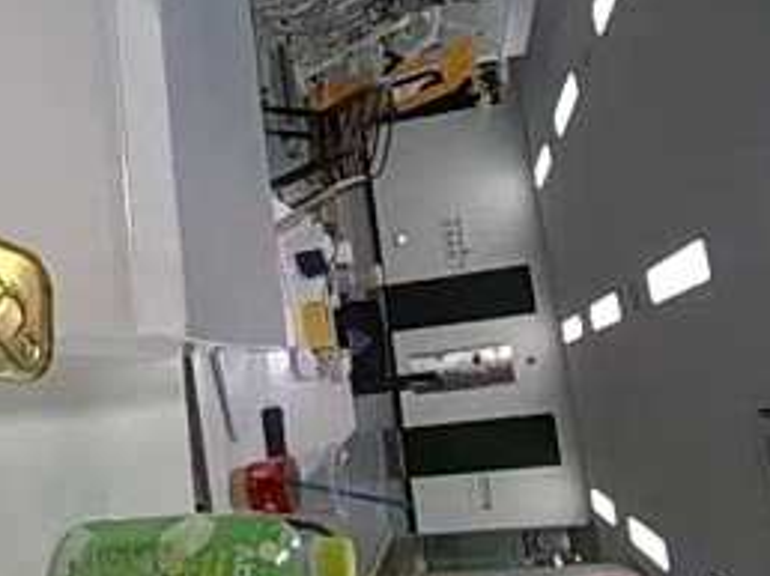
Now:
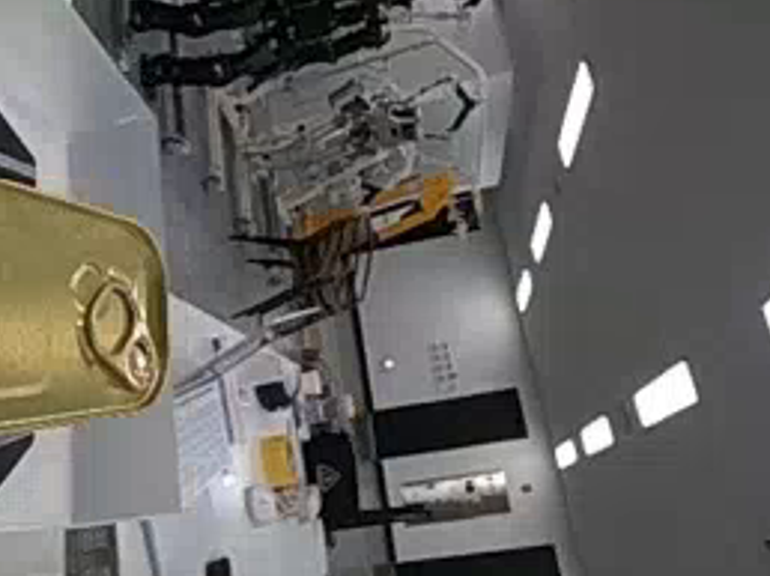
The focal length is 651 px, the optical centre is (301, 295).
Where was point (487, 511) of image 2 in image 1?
[492, 382]
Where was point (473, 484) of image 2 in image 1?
[479, 356]
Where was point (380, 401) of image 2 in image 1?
[391, 276]
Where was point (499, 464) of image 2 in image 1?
[507, 337]
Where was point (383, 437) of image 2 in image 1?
[394, 311]
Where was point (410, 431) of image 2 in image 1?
[420, 305]
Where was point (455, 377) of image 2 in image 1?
[466, 253]
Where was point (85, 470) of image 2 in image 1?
[197, 311]
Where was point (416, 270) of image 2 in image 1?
[433, 144]
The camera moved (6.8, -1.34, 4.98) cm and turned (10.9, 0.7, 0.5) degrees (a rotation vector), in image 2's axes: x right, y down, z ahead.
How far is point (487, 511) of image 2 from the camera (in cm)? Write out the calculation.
Match in image 1: (492, 382)
Lens distortion: small
Without the rotation = (492, 382) rotated by (-10.9, -0.7, -0.5) degrees = (493, 511)
Shift in x = 493 − 487 = 6 px, too small to triangulate
Depth ≈ 744.3 cm
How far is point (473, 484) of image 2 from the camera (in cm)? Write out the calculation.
Match in image 1: (479, 356)
Lens distortion: small
Without the rotation = (479, 356) rotated by (-10.9, -0.7, -0.5) degrees = (478, 483)
Shift in x = 478 − 473 = 5 px, too small to triangulate
Depth ≈ 748.3 cm
